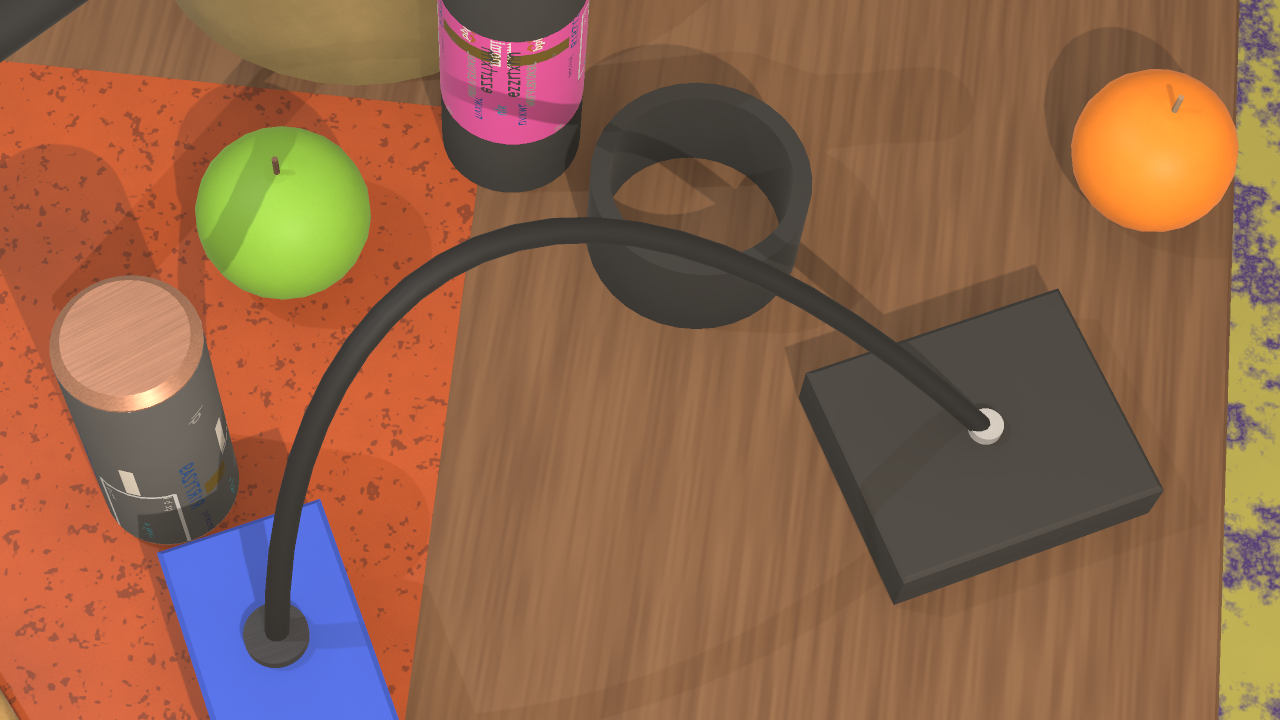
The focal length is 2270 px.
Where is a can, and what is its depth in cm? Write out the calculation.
Pixel: (147, 407)
Endpoints: (77, 428), (218, 392)
Apparent span = √((218 - 77)² + (428 - 392)²) = 146 px
Physical span ≈ 5.1 cm
Depth = focal length · physical span / apparent span = 2270 · 5.1 / 146 = 79.3 cm
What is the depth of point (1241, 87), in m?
2.064
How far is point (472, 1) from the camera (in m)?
0.855
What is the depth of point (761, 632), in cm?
89.6
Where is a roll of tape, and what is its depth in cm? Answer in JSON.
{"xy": [712, 137], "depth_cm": 97.2}
